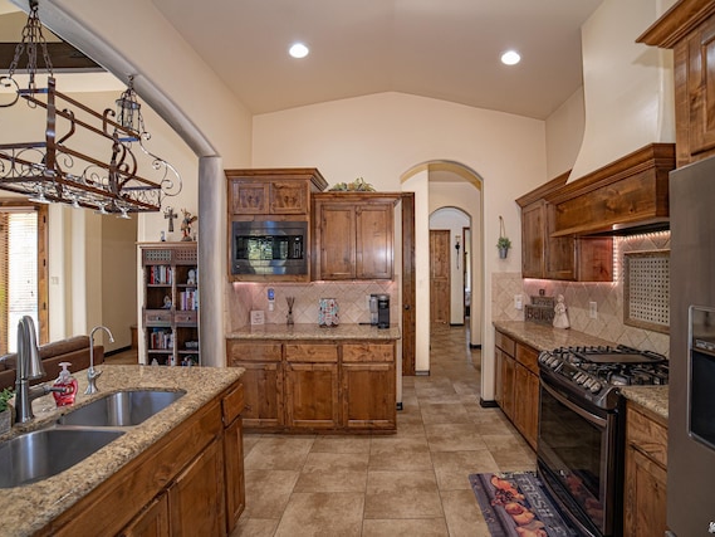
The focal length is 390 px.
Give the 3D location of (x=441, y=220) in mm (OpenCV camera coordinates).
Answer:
(2298, -1308, 10598)

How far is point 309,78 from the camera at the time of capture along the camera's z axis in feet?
12.5

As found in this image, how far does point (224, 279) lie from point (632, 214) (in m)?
3.29

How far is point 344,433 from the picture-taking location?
3.68 metres

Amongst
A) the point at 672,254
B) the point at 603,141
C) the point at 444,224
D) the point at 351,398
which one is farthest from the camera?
the point at 444,224

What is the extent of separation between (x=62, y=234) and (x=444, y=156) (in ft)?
20.0

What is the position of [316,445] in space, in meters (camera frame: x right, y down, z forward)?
(-0.38, 1.61, 3.51)

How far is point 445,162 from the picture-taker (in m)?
4.46

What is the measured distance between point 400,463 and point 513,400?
51.1 inches

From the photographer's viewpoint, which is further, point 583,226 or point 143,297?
point 143,297

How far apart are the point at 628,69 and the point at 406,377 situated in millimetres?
4387

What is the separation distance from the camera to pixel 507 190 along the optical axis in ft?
14.4

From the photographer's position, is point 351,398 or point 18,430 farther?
point 351,398

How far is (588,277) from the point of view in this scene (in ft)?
10.3

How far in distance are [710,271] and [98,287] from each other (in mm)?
7927

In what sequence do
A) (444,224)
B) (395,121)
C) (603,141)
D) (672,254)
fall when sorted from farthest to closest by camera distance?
(444,224) > (395,121) > (603,141) > (672,254)

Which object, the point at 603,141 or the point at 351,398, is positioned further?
the point at 351,398

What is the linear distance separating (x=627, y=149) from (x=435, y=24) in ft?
5.65

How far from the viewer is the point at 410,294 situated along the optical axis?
567 cm

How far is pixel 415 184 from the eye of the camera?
225 inches

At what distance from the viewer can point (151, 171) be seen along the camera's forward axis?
5.21m

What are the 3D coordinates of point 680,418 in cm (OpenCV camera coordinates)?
(118, 55, 143)

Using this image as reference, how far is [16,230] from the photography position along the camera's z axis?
6141 mm
